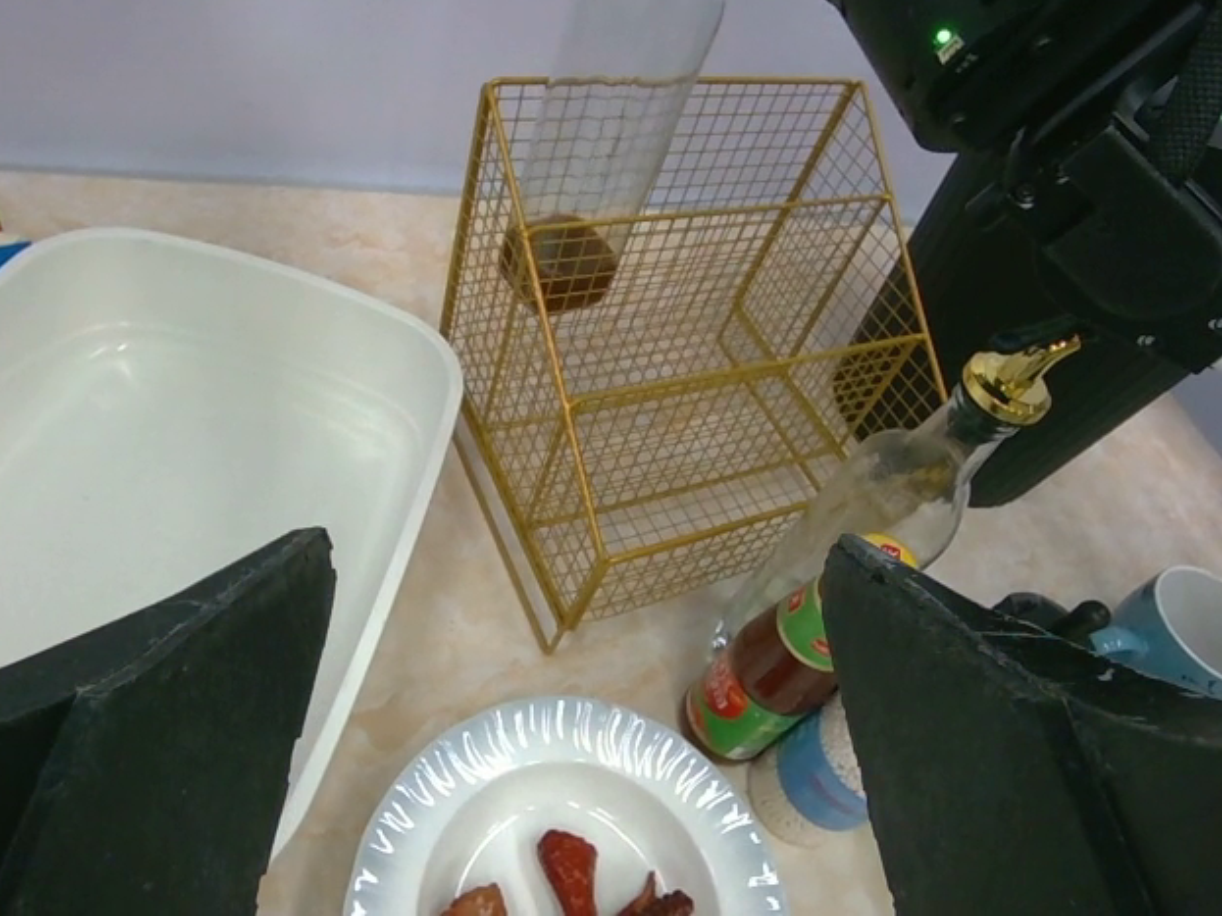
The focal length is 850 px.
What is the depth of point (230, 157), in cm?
70.8
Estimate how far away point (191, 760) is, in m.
0.10
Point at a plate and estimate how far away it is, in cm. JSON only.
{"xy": [563, 763], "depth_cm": 43.5}
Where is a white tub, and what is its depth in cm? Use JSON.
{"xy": [165, 405], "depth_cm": 54.1}
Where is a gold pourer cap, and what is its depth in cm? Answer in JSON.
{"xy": [1003, 381], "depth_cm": 33.1}
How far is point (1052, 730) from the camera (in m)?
0.08
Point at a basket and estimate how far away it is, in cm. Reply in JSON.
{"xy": [650, 499], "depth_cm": 59.0}
